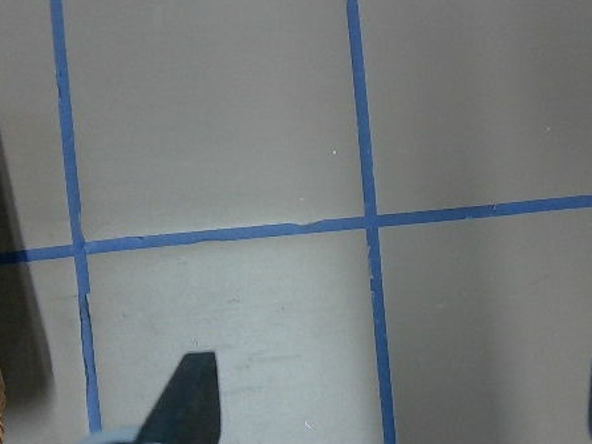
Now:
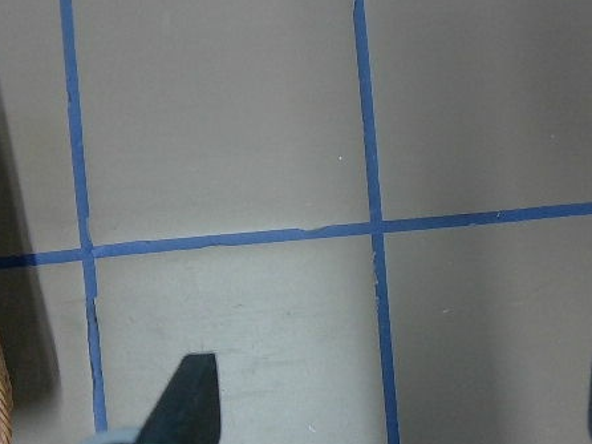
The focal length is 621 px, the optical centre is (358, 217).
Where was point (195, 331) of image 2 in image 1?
[189, 327]
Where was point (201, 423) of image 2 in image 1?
on the gripper
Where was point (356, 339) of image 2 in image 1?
[351, 334]
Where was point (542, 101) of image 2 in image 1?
[537, 93]
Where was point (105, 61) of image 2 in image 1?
[96, 56]
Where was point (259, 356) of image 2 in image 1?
[254, 352]
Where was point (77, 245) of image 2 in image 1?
[69, 241]
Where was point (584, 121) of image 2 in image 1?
[580, 113]
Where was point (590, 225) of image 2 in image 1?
[586, 218]
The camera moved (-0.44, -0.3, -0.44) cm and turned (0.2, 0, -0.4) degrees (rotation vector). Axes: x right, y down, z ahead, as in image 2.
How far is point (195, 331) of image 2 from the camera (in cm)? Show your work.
In image 1: (189, 327)
Lens distortion: small
Without the rotation = (189, 327) rotated by (-0.2, 0, 0.4) degrees = (188, 328)
Parallax in x = 188 − 195 = -7 px, too small to triangulate
Estimated depth ≈ 51.6 cm
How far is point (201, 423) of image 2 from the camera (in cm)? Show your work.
In image 1: it moves with the camera, so can't triangulate
Estimated depth ≈ 12.9 cm
